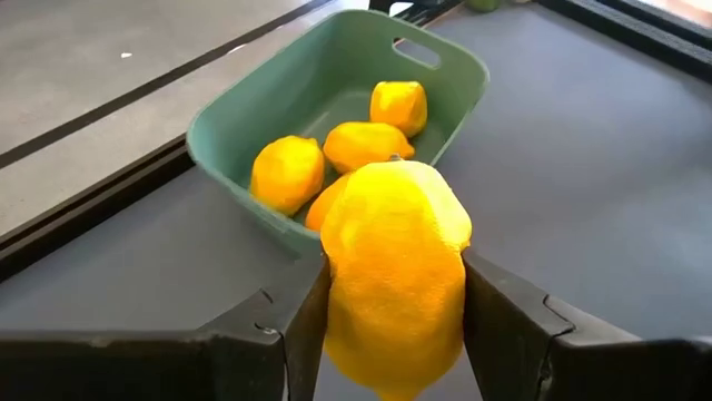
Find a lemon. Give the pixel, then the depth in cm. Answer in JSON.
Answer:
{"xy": [395, 273], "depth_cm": 9.0}

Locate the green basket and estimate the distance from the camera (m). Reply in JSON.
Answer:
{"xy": [224, 124], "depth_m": 0.259}

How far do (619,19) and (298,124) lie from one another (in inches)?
16.71

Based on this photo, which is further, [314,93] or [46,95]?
[46,95]

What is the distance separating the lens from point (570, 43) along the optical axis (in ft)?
1.42

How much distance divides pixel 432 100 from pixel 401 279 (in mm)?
265

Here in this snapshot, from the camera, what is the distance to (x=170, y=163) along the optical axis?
29.9cm

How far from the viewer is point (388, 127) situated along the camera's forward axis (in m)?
0.28

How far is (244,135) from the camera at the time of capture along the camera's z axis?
281mm

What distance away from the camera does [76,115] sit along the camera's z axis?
1.47m

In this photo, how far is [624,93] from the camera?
1.276 ft

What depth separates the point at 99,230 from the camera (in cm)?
27.3

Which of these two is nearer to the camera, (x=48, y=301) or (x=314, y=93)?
(x=48, y=301)

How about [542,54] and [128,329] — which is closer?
[128,329]

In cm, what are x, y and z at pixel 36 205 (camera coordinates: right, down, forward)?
(-110.7, 0.3, 122.0)

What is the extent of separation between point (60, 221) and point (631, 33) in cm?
61.7

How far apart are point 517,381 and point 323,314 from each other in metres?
0.05

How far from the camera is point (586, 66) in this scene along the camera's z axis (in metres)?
0.41

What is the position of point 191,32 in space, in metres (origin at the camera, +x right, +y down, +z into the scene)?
(-0.844, -0.864, 1.799)
